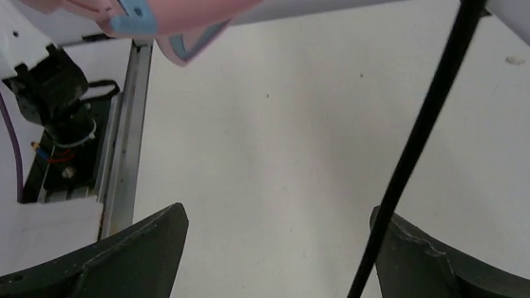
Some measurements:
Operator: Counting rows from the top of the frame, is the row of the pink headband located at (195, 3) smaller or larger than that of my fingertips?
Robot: Smaller.
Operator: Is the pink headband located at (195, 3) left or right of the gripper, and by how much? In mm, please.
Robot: 42mm left.
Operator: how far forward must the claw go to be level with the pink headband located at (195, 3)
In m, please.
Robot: 0.094m.
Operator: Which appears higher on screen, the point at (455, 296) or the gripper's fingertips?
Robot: The gripper's fingertips.
